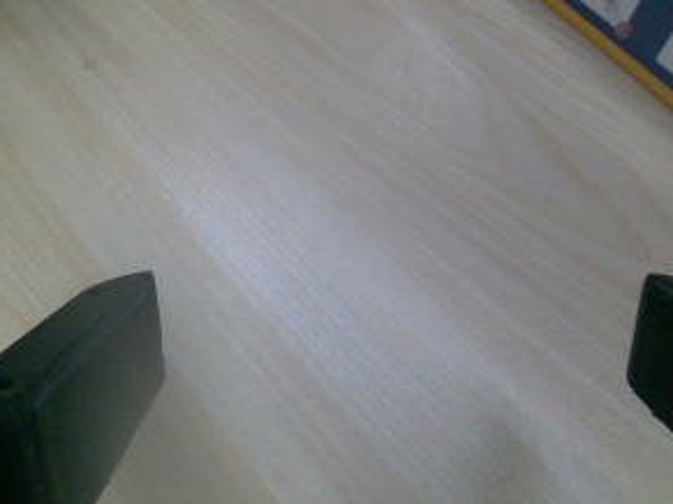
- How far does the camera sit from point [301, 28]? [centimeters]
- 21.4 cm
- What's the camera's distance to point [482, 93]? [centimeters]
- 19.2 cm
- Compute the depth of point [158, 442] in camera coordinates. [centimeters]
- 13.7 cm
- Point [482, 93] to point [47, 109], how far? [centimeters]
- 16.9 cm
